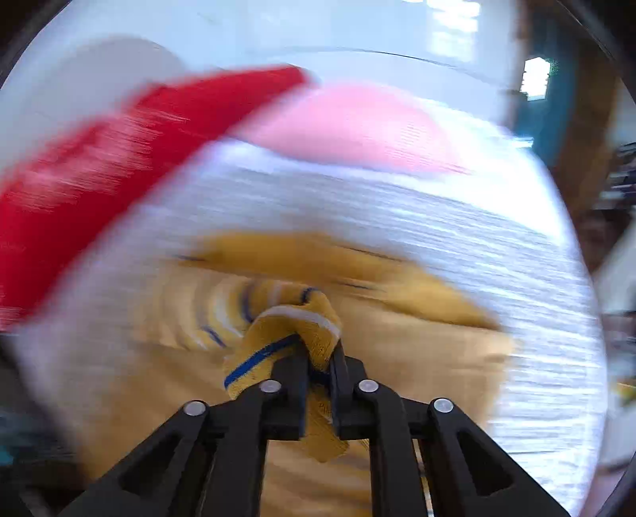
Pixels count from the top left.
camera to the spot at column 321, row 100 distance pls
13.3 inches
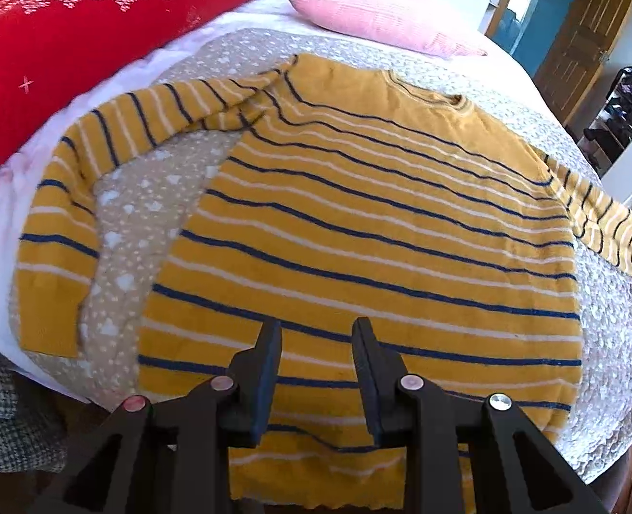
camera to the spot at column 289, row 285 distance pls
7.0 inches
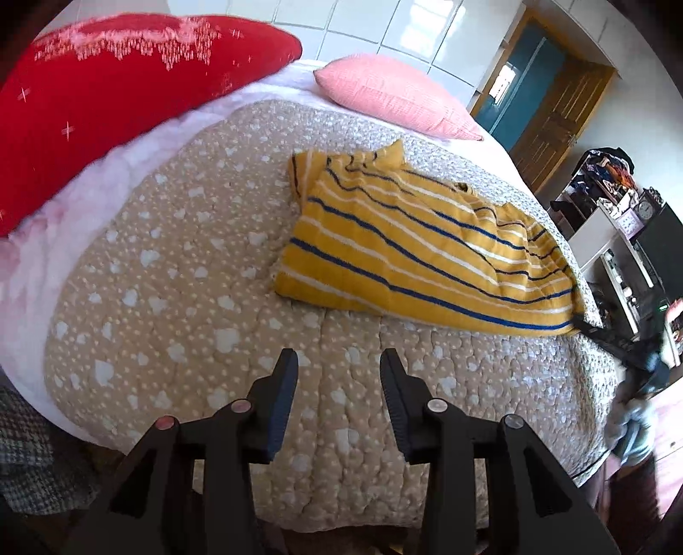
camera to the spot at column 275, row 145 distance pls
13.1 inches
